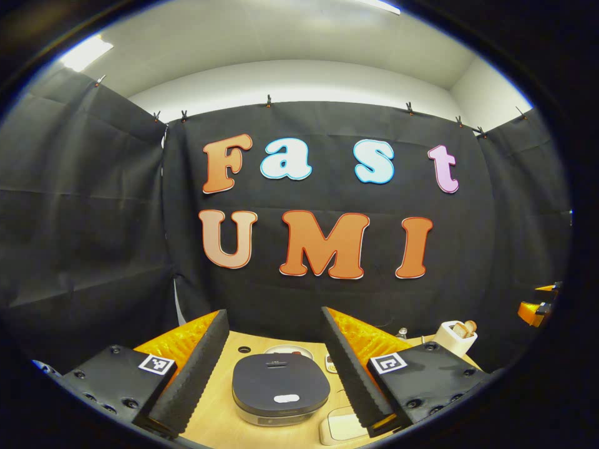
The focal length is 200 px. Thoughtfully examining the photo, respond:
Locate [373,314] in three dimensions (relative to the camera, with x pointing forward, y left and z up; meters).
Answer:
(0.795, -0.358, -0.464)

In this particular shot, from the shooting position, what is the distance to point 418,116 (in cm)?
77.2

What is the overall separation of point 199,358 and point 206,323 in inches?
1.67

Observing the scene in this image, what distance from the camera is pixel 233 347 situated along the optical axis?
28.34 inches

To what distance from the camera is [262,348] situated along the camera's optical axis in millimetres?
742

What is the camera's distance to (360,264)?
2.652ft

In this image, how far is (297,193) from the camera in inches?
33.84

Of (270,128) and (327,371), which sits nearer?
(327,371)

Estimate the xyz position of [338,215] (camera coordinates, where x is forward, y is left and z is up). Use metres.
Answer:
(0.830, -0.165, 0.043)

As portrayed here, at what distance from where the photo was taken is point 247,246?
0.895m

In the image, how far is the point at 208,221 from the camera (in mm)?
937

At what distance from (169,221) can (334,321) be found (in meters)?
1.135

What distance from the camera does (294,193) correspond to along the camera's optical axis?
86.2 cm

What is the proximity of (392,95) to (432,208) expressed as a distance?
0.756m

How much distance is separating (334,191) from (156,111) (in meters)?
1.392

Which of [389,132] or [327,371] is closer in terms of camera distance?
[327,371]
